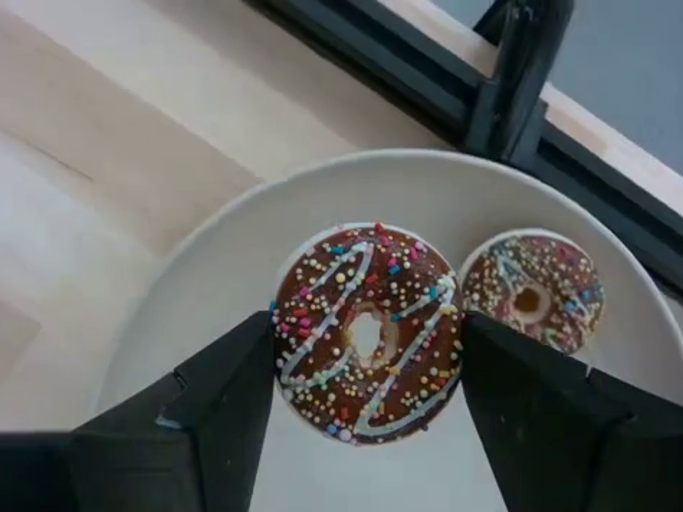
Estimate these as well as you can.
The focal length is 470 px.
- If air were blown at the white plate at (446, 194) from the outside inward toward the photo's middle, which way would the white plate at (446, 194) be pushed, right or left?
= left
- If the chocolate-iced sprinkled toy donut at (367, 271) is dragged toward the smaller sprinkled donut at (529, 278), which side of the chocolate-iced sprinkled toy donut at (367, 271) leads, right or left?
= right
- If the camera pans steadily, which direction, left or right, makes the smaller sprinkled donut at (529, 278) drop out of view soonest?
= left
- If an editor dragged the two together until they overlapped, respecting occlusion by depth, which of the chocolate-iced sprinkled toy donut at (367, 271) or the smaller sprinkled donut at (529, 278) would stay fully visible?
= the chocolate-iced sprinkled toy donut
